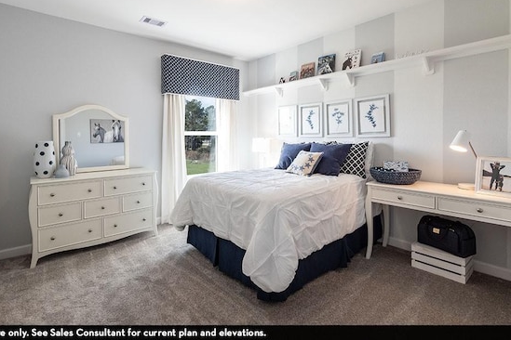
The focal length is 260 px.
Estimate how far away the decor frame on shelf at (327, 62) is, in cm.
358.2
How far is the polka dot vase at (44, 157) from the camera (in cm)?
275.6
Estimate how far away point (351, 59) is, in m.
3.32
